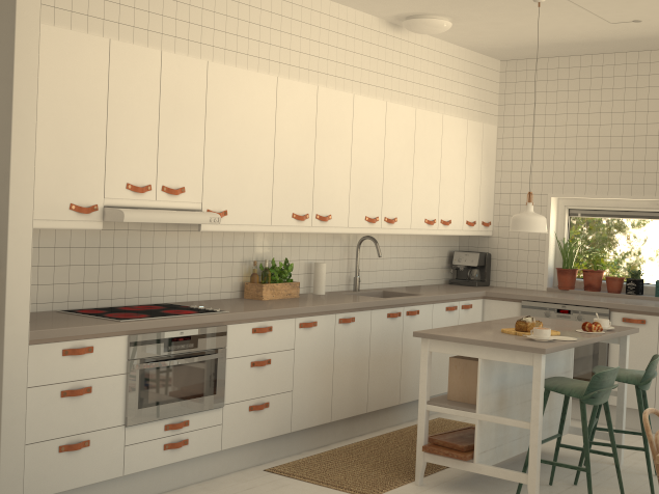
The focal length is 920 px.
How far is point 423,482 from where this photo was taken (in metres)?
5.24

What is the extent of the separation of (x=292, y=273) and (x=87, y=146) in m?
2.17

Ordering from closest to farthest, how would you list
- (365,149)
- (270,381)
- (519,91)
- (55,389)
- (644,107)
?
1. (55,389)
2. (270,381)
3. (365,149)
4. (644,107)
5. (519,91)

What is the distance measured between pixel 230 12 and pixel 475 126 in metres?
3.00

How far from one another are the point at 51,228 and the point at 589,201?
188 inches

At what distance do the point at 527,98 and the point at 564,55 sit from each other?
0.47 metres

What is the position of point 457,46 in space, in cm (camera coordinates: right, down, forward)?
(103, -162, 737)

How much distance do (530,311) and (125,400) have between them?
3.70m

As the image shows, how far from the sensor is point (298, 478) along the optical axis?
5.20 meters

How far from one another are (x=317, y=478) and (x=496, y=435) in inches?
40.7

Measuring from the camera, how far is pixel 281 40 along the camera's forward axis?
5.66 meters

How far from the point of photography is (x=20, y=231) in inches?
156

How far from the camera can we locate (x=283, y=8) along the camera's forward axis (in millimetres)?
5661

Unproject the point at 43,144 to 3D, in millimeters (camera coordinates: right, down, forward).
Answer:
(-1343, -480, 4342)

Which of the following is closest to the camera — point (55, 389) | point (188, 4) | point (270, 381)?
point (55, 389)

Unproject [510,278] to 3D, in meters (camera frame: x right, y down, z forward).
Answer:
(1.56, 0.27, 7.93)

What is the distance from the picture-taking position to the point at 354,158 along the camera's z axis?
6.32 m

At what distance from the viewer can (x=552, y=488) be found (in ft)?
17.1

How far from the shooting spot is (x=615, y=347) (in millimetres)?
6800

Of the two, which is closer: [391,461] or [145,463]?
[145,463]

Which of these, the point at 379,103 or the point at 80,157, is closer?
the point at 80,157

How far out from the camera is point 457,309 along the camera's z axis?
23.4 ft

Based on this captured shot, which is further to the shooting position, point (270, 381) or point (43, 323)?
point (270, 381)
